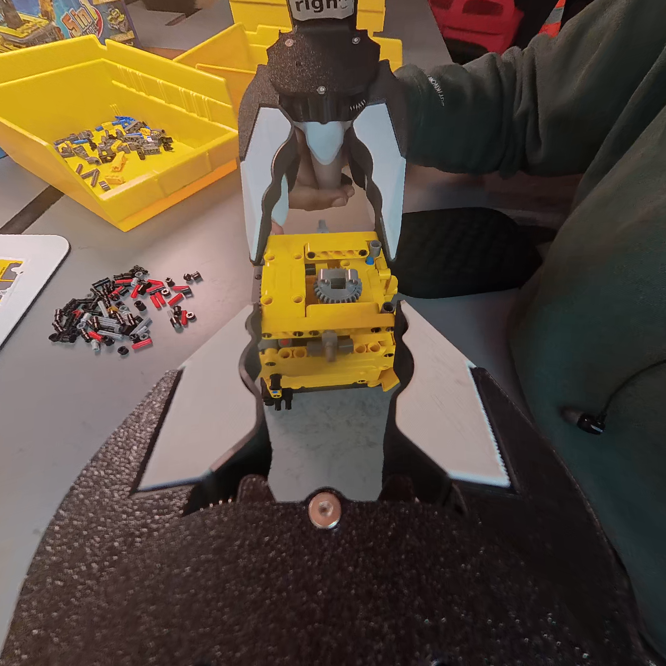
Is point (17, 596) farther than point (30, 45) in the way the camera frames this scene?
No

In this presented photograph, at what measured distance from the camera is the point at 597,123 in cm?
25.9

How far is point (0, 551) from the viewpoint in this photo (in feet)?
0.575

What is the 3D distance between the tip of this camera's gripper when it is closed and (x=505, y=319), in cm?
22.1

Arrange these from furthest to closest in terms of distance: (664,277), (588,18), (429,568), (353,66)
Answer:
(588,18), (353,66), (664,277), (429,568)

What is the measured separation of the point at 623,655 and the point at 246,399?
0.082 meters

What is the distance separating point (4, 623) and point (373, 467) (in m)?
0.231

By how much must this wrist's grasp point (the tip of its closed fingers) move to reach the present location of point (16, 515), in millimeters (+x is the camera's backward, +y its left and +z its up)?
(-33, 210, -136)

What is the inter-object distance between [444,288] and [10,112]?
2.039 ft

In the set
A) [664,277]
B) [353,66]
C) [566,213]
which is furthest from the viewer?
[566,213]

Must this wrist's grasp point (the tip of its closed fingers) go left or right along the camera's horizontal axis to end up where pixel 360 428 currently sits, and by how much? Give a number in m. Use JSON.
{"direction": "right", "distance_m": 0.022}

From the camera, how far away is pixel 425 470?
67 mm

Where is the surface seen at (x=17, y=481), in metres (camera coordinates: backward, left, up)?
(-0.196, 0.221, -0.104)

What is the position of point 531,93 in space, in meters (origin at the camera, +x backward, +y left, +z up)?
(-0.288, -0.205, 0.247)

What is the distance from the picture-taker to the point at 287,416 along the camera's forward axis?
227mm

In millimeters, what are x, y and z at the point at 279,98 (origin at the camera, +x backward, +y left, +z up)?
(-183, 35, 154)

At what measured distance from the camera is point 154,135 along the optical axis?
1.425 feet

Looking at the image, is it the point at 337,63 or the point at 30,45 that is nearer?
the point at 337,63

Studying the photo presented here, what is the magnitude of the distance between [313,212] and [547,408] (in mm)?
329

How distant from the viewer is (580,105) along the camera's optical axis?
25.8cm

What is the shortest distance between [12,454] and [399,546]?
298mm

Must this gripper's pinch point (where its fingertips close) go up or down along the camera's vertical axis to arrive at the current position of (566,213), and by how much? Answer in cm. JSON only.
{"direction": "up", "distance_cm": 14.4}

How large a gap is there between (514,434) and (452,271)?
0.827 feet

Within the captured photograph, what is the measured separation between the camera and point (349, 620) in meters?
0.040

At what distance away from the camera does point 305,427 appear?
0.223 m

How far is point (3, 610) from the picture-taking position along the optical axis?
16.1cm

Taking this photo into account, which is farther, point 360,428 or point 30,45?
point 30,45
